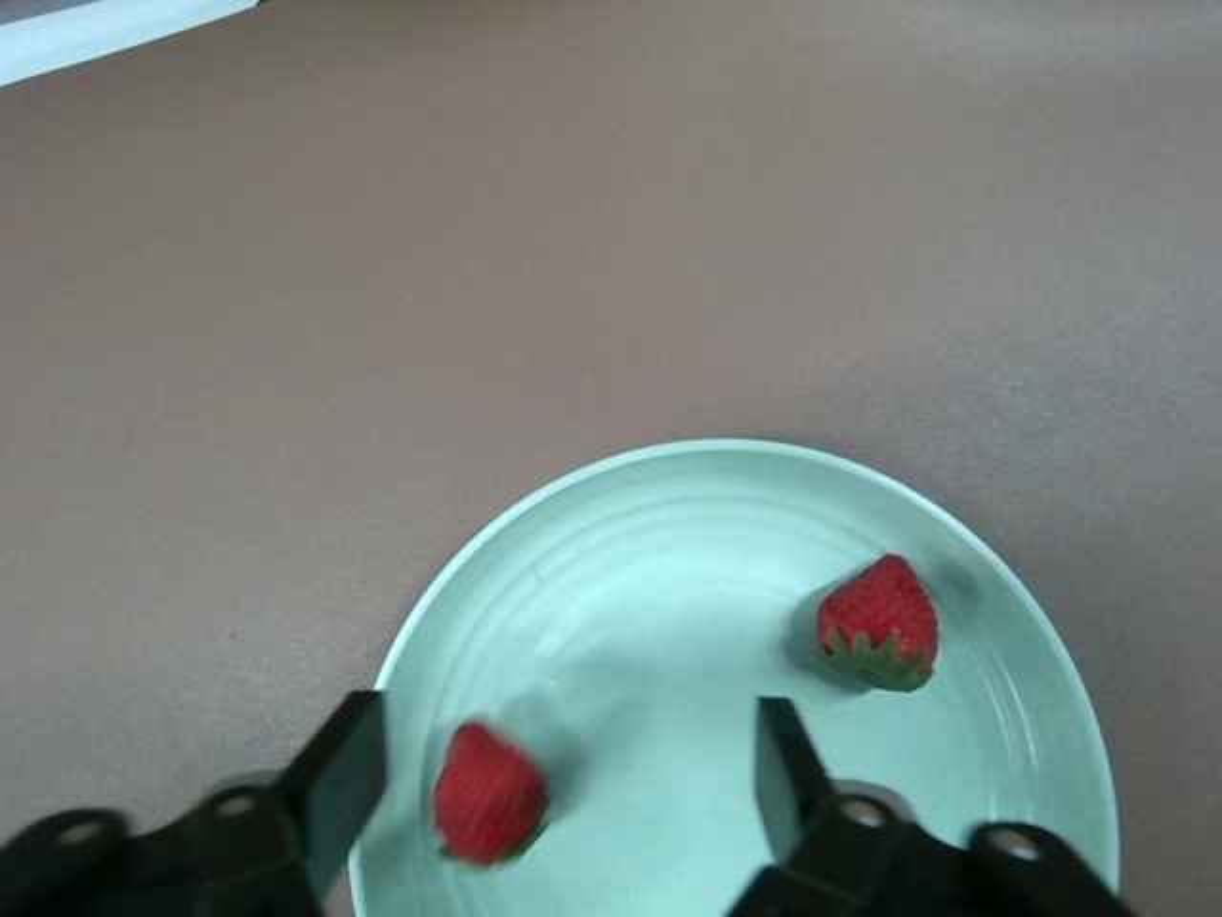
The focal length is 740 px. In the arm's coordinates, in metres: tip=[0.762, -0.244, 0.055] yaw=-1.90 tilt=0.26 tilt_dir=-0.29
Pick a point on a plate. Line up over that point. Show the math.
Plate: pixel (617, 621)
Going straight down, the gripper lands at: (584, 710)
Gap right in the image ≈ 0.011 m
Gap up in the image ≈ 0.025 m
Image right, in the arm's axes = (cos(yaw), sin(yaw)) = (cos(-1.90), sin(-1.90)) = (-0.323, -0.946)
Image up, in the arm's axes = (-sin(yaw), cos(yaw)) = (0.946, -0.323)
Move = gap right × image right + gap up × image up = 0.011 × (-0.323, -0.946) + 0.025 × (0.946, -0.323) = (0.020, -0.018) m
New position = tip + move = (0.762, -0.244) + (0.020, -0.018) = (0.782, -0.262) m
Length of the move = √(0.020² + (-0.018)²) = 0.027 m
Lined up before the move (within 0.02 m)? 0.027 ≥ 0.02, so no
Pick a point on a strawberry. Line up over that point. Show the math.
Strawberry: pixel (875, 625)
Going straight down, the gripper lands at: (584, 710)
Gap right in the image ≈ 0.078 m
Gap up in the image ≈ 0.023 m
Image right, in the arm's axes = (cos(yaw), sin(yaw)) = (cos(-1.90), sin(-1.90)) = (-0.323, -0.946)
Image up, in the arm's axes = (-sin(yaw), cos(yaw)) = (0.946, -0.323)
Move = gap right × image right + gap up × image up = 0.078 × (-0.323, -0.946) + 0.023 × (0.946, -0.323) = (-0.003, -0.081) m
New position = tip + move = (0.762, -0.244) + (-0.003, -0.081) = (0.759, -0.325) m
Length of the move = √((-0.003)² + (-0.081)²) = 0.081 m
Lined up before the move (within 0.02 m)? 0.081 ≥ 0.02, so no
